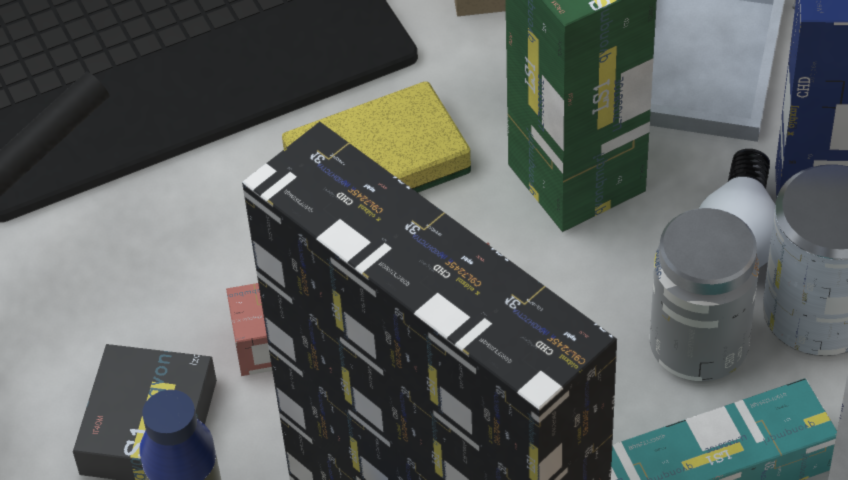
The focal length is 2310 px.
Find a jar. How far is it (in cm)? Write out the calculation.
Pixel: (703, 294)
Endpoints: (652, 291), (754, 297)
Apparent size = √((754 - 652)² + (297 - 291)²) = 102 px
True size ≈ 6.2 cm
Distance from the camera = focal length × true size / apparent size = 2310 × 6.2 / 102 = 140.4 cm
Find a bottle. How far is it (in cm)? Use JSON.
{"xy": [176, 440], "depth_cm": 132.2}
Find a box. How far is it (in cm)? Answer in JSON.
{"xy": [124, 401], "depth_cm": 144.3}
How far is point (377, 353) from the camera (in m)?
1.199
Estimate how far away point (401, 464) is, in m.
1.269
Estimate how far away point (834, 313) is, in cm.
143.6
